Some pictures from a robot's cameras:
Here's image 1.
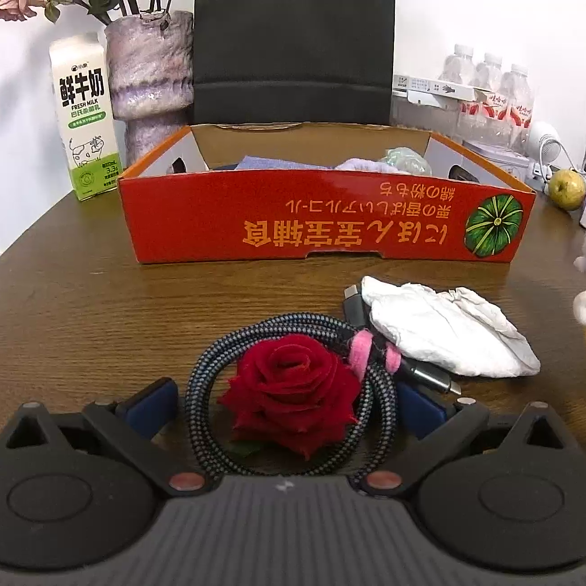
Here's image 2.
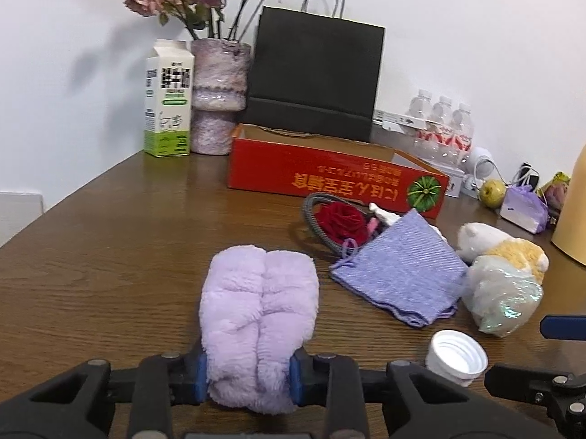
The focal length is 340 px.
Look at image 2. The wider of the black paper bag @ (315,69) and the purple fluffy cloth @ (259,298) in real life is the black paper bag.
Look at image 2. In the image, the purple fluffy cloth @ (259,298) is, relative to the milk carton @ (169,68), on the right.
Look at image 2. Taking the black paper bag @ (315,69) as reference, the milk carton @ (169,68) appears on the left side in the photo.
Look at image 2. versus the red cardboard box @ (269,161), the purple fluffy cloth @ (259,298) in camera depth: closer
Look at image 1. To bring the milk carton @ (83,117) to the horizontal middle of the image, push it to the right.
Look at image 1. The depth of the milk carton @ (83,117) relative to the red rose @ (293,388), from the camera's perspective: farther.
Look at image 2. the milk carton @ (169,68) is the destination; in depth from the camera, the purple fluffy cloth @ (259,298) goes farther
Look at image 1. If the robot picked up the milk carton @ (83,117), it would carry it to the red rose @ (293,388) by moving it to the right in the frame.
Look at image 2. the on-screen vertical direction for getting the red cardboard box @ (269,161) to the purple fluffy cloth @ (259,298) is down
